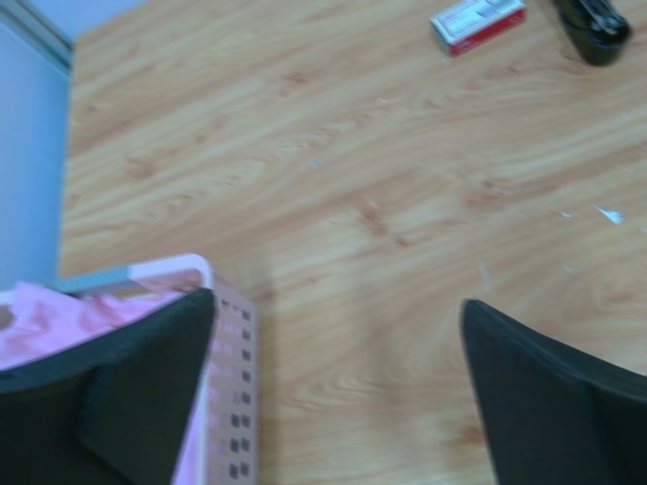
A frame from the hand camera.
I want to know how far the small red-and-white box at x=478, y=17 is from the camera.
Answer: about 365mm
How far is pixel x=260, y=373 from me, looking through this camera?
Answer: about 328mm
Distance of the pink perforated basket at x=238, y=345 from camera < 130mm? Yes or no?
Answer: no
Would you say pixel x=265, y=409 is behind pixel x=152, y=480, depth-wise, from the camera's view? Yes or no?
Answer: yes
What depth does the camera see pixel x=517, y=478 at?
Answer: about 98mm
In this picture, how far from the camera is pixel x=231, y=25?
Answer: about 497mm
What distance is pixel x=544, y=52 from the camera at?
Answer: about 349mm
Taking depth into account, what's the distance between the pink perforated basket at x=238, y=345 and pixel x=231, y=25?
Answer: about 378mm
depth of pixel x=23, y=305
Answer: about 304mm
